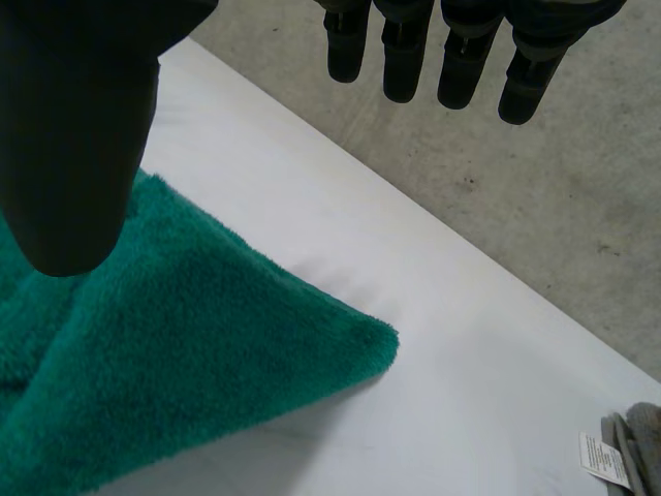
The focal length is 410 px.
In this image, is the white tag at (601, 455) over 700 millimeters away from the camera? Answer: nope
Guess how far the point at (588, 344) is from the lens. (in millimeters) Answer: 562 millimeters
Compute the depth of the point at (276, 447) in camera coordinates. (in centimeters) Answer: 23.3 centimeters
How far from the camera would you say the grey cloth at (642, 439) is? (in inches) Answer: 15.4 inches
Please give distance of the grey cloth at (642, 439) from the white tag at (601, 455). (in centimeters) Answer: 5.3 centimeters
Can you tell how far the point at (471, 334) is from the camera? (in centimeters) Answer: 42.7 centimeters
